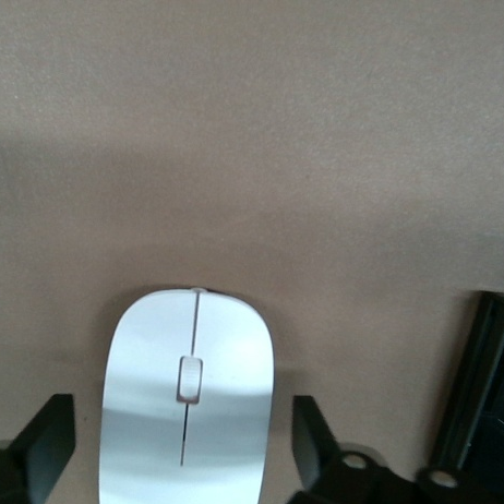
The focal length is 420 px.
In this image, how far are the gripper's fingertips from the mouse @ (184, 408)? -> 0.031 m
